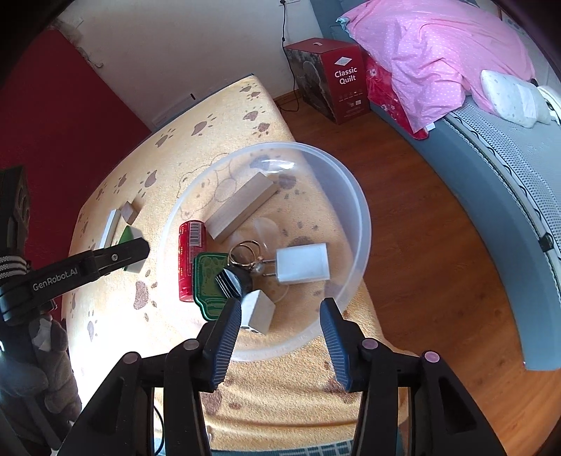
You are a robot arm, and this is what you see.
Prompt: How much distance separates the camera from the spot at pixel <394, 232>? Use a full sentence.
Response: The distance from the camera to the spot at pixel <394, 232> is 85.9 cm.

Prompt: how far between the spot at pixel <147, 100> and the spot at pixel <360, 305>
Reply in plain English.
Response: Straight-line distance, the spot at pixel <147, 100> to the spot at pixel <360, 305>: 185.3 cm.

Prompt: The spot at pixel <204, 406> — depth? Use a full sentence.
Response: Along the camera's viewing axis, the spot at pixel <204, 406> is 17.5 cm out.

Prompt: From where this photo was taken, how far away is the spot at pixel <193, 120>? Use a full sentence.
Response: Along the camera's viewing axis, the spot at pixel <193, 120> is 39.8 cm out.

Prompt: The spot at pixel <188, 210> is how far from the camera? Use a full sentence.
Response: The spot at pixel <188, 210> is at a depth of 28.1 cm.

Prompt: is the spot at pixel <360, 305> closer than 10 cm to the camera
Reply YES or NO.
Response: NO

